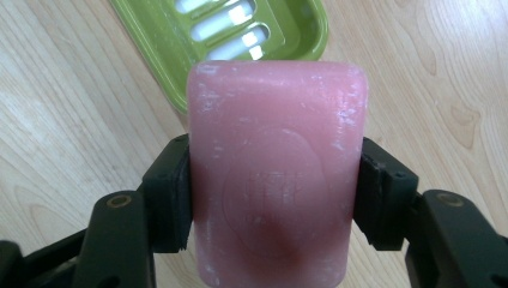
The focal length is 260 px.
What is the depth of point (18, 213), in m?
0.167
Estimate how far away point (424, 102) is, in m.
0.181
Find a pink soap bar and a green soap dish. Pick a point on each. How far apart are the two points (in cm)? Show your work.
Pink soap bar: pixel (277, 111), depth ≈ 7.0 cm
Green soap dish: pixel (186, 33), depth ≈ 13.8 cm
Offset in the image plane ≈ 6.6 cm
Depth offset = 13.8 - 7.0 = 6.8 cm
Total distance = √(offset in the image plane² + depth offset²) = √(6.6² + 6.8²) = 9.5 cm
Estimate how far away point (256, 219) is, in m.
0.077
